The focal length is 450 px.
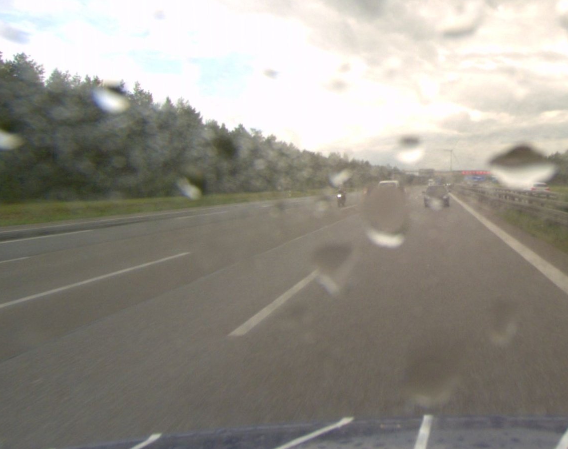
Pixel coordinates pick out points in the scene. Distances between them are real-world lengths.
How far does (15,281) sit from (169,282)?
3.04 metres

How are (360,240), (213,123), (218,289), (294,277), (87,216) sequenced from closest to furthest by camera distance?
(218,289) < (294,277) < (360,240) < (87,216) < (213,123)

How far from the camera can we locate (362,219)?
68.4ft

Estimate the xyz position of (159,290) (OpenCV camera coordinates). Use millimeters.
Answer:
(-1818, 1049, 8632)

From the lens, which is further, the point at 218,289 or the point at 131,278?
the point at 131,278

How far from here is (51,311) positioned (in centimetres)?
770

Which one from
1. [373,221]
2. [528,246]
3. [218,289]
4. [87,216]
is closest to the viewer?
[218,289]

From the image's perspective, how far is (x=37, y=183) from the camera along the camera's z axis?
56021 mm

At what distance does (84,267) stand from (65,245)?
212 inches

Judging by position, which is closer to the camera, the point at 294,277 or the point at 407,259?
the point at 294,277

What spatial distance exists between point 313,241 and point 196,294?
20.4 feet

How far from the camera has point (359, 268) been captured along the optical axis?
8865 millimetres

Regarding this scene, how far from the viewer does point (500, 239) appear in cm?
1084

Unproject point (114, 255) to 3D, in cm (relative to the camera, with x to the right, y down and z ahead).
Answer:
(-386, 72, 1338)

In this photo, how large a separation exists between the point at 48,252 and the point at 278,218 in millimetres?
10738

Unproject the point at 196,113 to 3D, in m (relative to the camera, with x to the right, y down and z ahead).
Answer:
(-11.51, -16.51, 73.57)

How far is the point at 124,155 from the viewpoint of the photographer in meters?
57.5

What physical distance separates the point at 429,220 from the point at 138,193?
1862 inches

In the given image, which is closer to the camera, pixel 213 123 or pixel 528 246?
pixel 528 246

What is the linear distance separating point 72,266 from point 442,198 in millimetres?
23470

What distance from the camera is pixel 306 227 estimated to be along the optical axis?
18123 mm

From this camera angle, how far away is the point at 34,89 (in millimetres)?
57313

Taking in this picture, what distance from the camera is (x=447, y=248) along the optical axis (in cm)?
992
